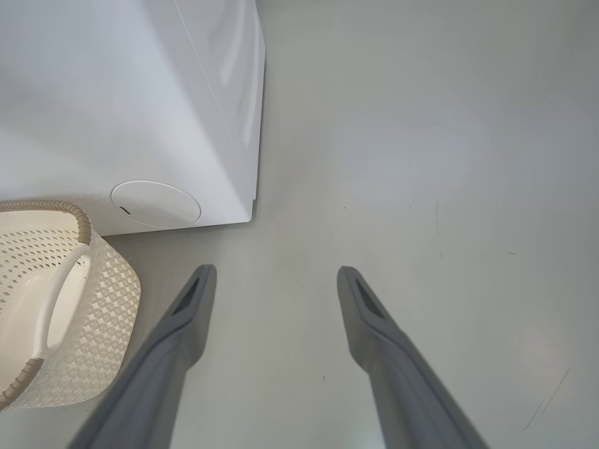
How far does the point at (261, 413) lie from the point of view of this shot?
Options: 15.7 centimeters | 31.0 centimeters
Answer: 31.0 centimeters
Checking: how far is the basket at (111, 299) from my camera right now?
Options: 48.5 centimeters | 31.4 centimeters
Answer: 31.4 centimeters
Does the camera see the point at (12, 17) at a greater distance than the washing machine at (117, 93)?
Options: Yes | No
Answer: No
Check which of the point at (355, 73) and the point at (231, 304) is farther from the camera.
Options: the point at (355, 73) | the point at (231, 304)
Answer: the point at (355, 73)
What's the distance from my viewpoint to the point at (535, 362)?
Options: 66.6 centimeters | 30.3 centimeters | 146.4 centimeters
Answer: 30.3 centimeters
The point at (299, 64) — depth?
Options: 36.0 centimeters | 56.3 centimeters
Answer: 56.3 centimeters
